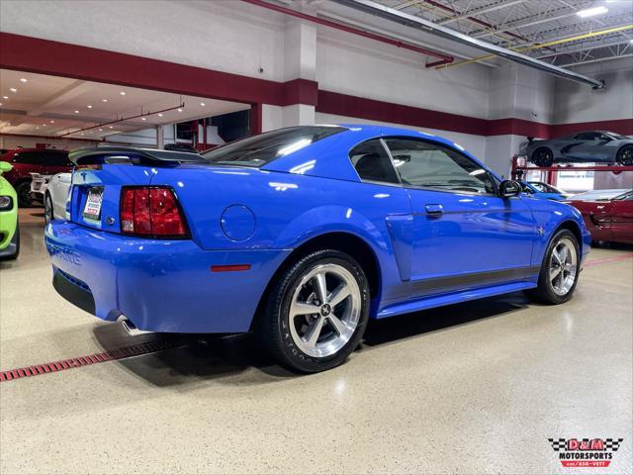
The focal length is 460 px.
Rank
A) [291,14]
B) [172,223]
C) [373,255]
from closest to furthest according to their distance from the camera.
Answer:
1. [172,223]
2. [373,255]
3. [291,14]

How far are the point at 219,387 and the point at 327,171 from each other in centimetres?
115

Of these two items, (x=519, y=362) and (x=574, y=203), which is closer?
(x=519, y=362)

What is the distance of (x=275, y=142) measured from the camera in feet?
8.38

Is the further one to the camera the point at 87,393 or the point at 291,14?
the point at 291,14

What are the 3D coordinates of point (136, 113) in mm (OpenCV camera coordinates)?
(-6810, -4709, 17500)

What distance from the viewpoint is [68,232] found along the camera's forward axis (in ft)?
7.23

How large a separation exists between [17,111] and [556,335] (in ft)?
69.9

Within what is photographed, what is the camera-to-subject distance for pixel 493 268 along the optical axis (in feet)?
9.98

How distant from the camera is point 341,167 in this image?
2357 mm

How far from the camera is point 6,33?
7.46 metres

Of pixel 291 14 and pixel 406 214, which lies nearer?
pixel 406 214

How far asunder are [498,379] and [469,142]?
593 inches

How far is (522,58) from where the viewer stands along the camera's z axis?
1277 centimetres

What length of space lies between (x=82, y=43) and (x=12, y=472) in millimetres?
8611

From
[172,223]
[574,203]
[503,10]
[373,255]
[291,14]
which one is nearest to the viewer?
[172,223]

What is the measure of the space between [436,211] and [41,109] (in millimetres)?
18921

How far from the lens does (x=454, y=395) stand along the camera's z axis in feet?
6.93

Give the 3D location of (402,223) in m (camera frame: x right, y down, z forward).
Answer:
(0.46, -0.08, 2.46)

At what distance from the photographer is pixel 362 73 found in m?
12.8

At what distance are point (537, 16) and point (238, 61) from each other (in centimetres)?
782

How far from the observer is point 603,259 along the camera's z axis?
21.2 ft

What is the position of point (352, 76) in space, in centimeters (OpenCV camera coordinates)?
(99, -440, 1264)
